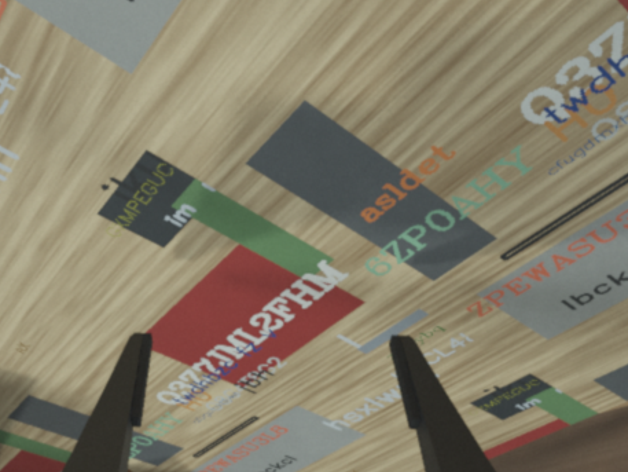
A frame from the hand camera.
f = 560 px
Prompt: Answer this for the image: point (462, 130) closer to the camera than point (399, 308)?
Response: yes

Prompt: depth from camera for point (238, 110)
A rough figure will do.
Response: ~0.13 m

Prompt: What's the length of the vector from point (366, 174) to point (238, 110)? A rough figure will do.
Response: ~0.04 m

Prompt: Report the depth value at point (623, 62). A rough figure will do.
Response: ~0.13 m

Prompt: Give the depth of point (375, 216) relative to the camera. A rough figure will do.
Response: ~0.15 m

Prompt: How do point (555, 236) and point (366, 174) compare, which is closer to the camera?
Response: point (366, 174)

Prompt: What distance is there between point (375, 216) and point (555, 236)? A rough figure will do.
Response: ~0.05 m

